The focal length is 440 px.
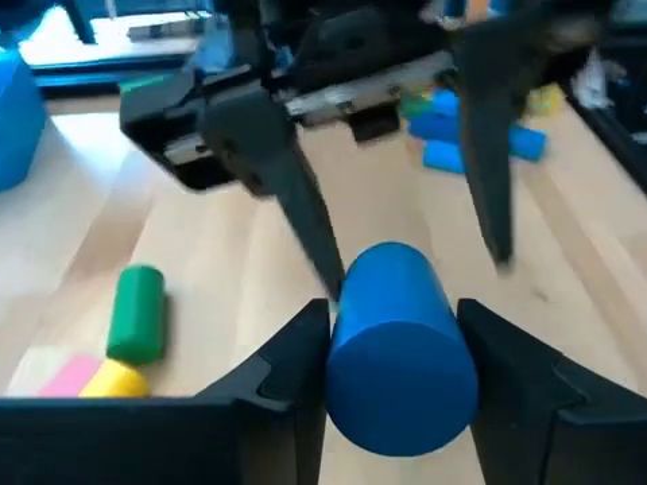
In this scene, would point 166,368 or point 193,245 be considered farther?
point 193,245

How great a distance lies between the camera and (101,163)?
17.38 inches

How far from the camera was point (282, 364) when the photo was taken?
71mm

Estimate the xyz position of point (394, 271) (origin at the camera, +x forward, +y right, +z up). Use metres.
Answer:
(0.102, 0.017, -0.007)

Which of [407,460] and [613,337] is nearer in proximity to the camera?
[407,460]

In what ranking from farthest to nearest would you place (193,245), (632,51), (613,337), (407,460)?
(632,51) → (193,245) → (613,337) → (407,460)

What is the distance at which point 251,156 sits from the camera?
15.5 centimetres

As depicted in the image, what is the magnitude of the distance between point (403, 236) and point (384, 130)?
6.23 inches

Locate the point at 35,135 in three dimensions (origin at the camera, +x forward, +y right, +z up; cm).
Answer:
(47.0, -30.4, 11.3)

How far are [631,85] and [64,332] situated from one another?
65.9 cm

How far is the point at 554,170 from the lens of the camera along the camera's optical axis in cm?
38.3

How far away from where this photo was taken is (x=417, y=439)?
0.255 feet

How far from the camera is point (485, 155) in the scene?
0.476ft

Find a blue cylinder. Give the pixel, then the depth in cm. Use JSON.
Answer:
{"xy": [398, 348], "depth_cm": 7.5}

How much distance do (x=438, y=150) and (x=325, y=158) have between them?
10.6cm

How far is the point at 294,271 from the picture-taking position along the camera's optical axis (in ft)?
1.057

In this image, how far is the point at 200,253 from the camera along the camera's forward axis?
34.2 cm
